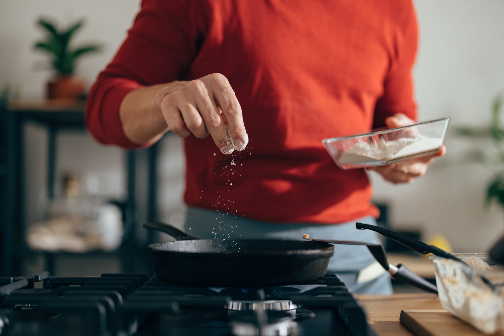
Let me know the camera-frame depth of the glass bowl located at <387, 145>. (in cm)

About 112.0 cm from the camera.

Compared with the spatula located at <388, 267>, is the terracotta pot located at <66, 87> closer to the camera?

Nope

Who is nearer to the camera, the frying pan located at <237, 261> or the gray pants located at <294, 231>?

The frying pan is nearer the lens.

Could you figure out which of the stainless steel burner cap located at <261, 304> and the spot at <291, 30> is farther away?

The spot at <291, 30> is the more distant one.

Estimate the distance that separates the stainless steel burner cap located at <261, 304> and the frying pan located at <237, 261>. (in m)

Approximately 0.062 m.

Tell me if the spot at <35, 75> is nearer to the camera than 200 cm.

Nope

